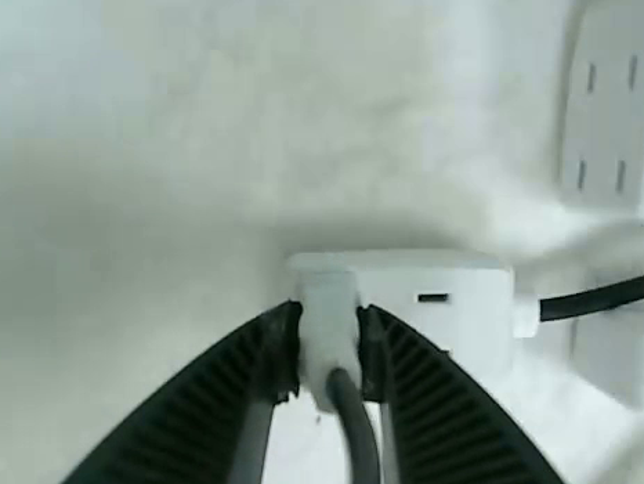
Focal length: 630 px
Compute the depth of the held plug at column 324, row 292 in camera coordinates. No need to be exact. Answer in a sentence. In camera coordinates, the held plug at column 324, row 292 has a depth of 133 mm.
Quick one: depth of the white block at column 434, row 306? No need to be exact. Answer in a sentence. The picture puts the white block at column 434, row 306 at a depth of 156 mm.
How far is the white block at column 434, row 306 away from the held plug at column 324, row 292? No need to be exact. Answer in a sentence. Going straight from the white block at column 434, row 306 to the held plug at column 324, row 292 covers 37 mm.
I want to know how far the surface at column 550, row 221 is from the surface at column 319, row 320. No need to be exact. Answer in a sentence. A straight line from the surface at column 550, row 221 to the surface at column 319, row 320 would be 72 mm long.
In terms of distance to the camera, which is greater: the surface at column 141, row 333 or the surface at column 473, row 430? Answer in a sentence. Looking at the surface at column 141, row 333 and the surface at column 473, row 430, the one further back is the surface at column 141, row 333.
Compute the depth of the surface at column 391, row 180 in camera coordinates. No need to be exact. Answer in a sentence. The camera is separated from the surface at column 391, row 180 by 153 mm.
